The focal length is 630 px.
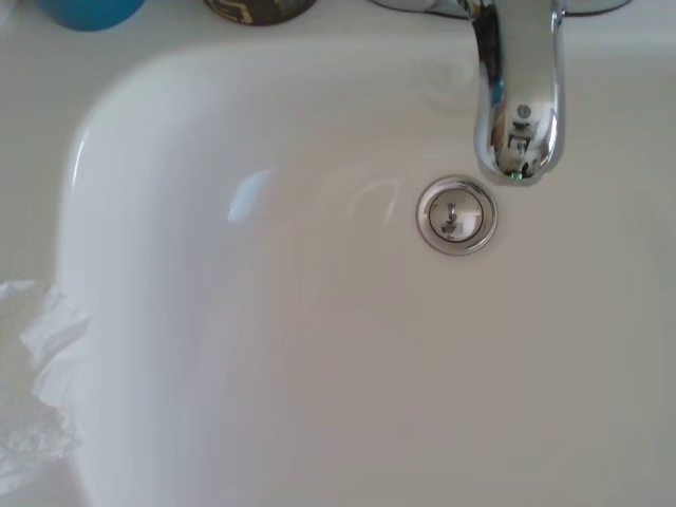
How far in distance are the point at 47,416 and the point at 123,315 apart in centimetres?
5.7

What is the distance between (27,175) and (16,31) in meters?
0.071

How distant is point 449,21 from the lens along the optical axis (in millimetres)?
317

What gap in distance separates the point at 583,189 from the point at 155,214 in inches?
9.51

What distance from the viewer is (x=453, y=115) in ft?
1.165

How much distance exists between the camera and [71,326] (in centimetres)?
30.1

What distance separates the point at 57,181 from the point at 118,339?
8.2 cm

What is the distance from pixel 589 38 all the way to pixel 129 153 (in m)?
0.249

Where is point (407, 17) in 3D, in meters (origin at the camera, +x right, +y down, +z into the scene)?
(0.030, -0.119, 0.317)

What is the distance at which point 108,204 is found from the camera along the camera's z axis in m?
0.308

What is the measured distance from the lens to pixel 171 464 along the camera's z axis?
33.1 centimetres

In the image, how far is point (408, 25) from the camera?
31.9 cm

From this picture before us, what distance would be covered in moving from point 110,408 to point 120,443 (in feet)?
0.060

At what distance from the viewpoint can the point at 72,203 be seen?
306 millimetres

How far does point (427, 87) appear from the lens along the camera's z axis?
0.338 meters

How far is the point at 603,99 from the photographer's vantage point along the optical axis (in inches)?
14.30

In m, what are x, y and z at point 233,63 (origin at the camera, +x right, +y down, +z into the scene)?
(-0.055, -0.094, 0.308)

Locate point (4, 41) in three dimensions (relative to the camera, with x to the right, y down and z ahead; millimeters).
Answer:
(-165, -104, 308)
